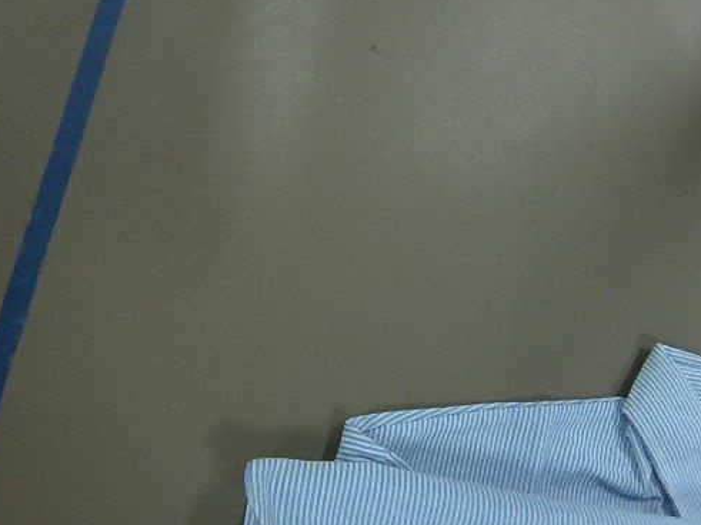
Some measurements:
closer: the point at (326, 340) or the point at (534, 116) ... the point at (326, 340)
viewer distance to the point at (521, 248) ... 13.3 in
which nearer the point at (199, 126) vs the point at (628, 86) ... the point at (199, 126)
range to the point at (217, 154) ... 11.9 in
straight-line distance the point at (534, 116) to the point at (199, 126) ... 6.9 in
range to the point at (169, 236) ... 11.5 in
